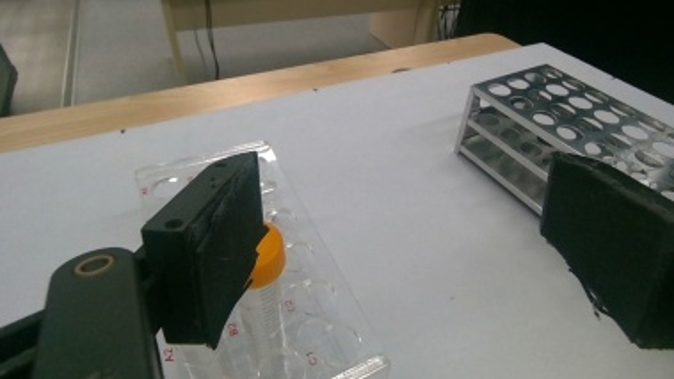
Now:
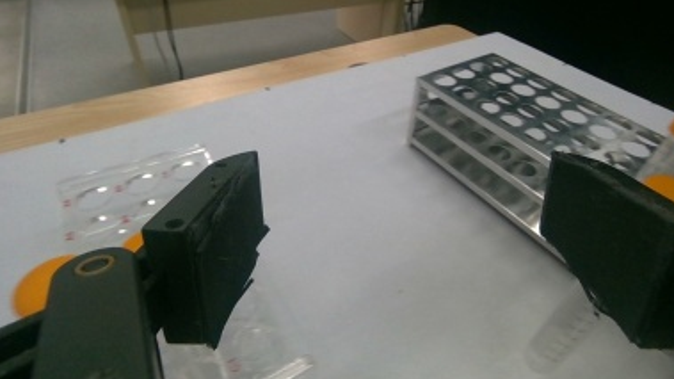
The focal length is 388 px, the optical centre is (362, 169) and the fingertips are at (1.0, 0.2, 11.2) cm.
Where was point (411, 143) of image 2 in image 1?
[459, 150]
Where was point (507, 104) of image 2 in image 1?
[562, 116]
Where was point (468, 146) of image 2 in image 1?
[521, 157]
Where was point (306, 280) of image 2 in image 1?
[364, 281]
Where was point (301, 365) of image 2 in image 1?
[378, 363]
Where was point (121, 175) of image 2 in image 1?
[190, 167]
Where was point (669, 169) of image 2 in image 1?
out of view
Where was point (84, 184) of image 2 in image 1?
[158, 173]
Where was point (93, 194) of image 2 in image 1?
[165, 184]
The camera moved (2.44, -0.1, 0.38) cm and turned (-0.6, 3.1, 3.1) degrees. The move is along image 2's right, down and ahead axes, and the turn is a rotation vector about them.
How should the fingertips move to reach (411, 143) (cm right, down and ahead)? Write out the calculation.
Match in image 1: (459, 150)
Lens distortion: small
Corrected for the turn = (459, 150) rotated by (0.6, -3.1, -3.1) degrees = (436, 142)
Shift in x = 436 − 411 = 25 px
Pixels from centre = 436 − 362 = 74 px
Depth = (focal length × move right − pixels from centre × move ahead) / shift = (388 × 2.44 − 74 × 0.38) / 25 = (946.72 − 28.12) / 25 = 918.6 / 25 = 36.7 cm
Right of the camera = (x − centre x) × depth / focal length = (411 − 362) × 36.7 / 388 = 4.6 cm
Down from the camera = (y − centre y) × depth / focal length = (143 − 169) × 36.7 / 388 = -2.5 cm
Offset = (right, down, depth) − fingertips = (4.6, -2.5, 36.7) − (1.0, 0.2, 11.2) = (3.6, -2.7, 25.5) cm
Between the fingers? no
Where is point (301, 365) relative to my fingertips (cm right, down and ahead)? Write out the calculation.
Match in image 1: (378, 363)
Lens distortion: small
Corrected for the turn = (378, 363) rotated by (0.6, -3.1, -3.1) degrees = (367, 357)
Shift in x = 367 − 301 = 66 px
Pixels from centre = 367 − 362 = 5 px
Depth = (focal length × move right − pixels from centre × move ahead) / shift = (388 × 2.44 − 5 × 0.38) / 66 = (946.72 − 1.9) / 66 = 944.82 / 66 = 14.3 cm
Right of the camera = (x − centre x) × depth / focal length = (301 − 362) × 14.3 / 388 = -2.2 cm
Down from the camera = (y − centre y) × depth / focal length = (365 − 169) × 14.3 / 388 = 7.2 cm
Offset = (right, down, depth) − fingertips = (-2.2, 7.2, 14.3) − (1.0, 0.2, 11.2) = (-3.2, 7.0, 3.1) cm
Between the fingers? no
